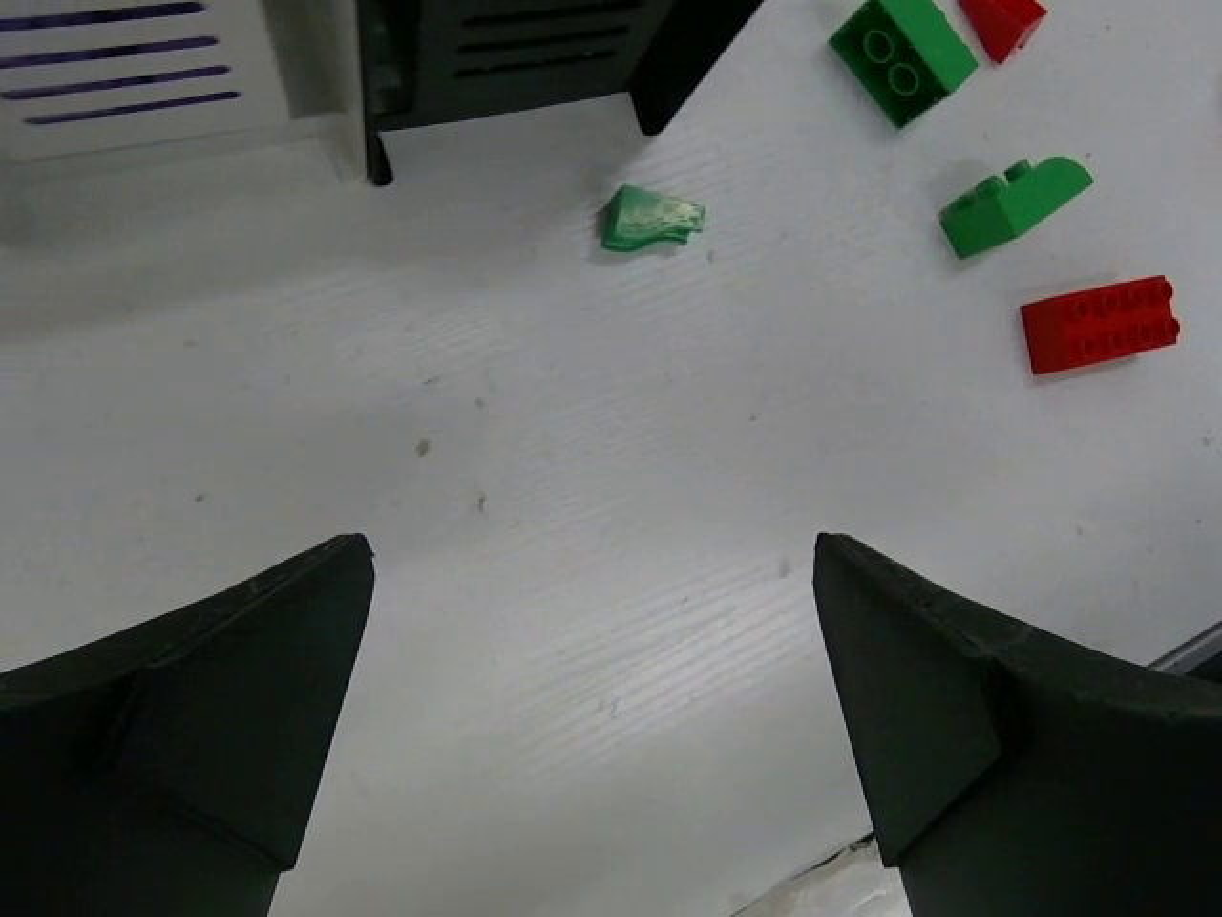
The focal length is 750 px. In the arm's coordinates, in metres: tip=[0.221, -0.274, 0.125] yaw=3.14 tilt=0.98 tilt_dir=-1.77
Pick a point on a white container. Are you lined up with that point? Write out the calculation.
White container: at (100, 75)
Going straight down, the gripper lands at: (507, 537)
Offset right in the image ≈ -0.106 m
Offset up in the image ≈ 0.112 m
Image right, in the arm's axes = (cos(yaw), sin(yaw)) = (cos(3.14), sin(3.14)) = (-1.000, 0.002)
Image up, in the arm's axes = (-sin(yaw), cos(yaw)) = (-0.002, -1.000)
Move = offset right * image right + offset up * image up = -0.106 * (-1.000, 0.002) + 0.112 * (-0.002, -1.000) = (0.106, -0.112) m
Target = tip + move = (0.221, -0.274) + (0.106, -0.112) = (0.327, -0.386) m
Length of the move = sqrt(0.106^2 + (-0.112)^2) = 0.154 m
Lined up (within 0.02 m)? 0.154 >= 0.02, so no
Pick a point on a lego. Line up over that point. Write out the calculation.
Lego: at (1121, 319)
Going straight down, the gripper lands at: (507, 537)
Offset right in the image ≈ 0.259 m
Offset up in the image ≈ 0.089 m
Image right, in the arm's axes = (cos(yaw), sin(yaw)) = (cos(3.14), sin(3.14)) = (-1.000, 0.002)
Image up, in the arm's axes = (-sin(yaw), cos(yaw)) = (-0.002, -1.000)
Move = offset right * image right + offset up * image up = 0.259 * (-1.000, 0.002) + 0.089 * (-0.002, -1.000) = (-0.259, -0.088) m
Target = tip + move = (0.221, -0.274) + (-0.259, -0.088) = (-0.038, -0.362) m
Length of the move = sqrt((-0.259)^2 + (-0.088)^2) = 0.274 m
Lined up before moving (within 0.02 m)? 0.274 >= 0.02, so no
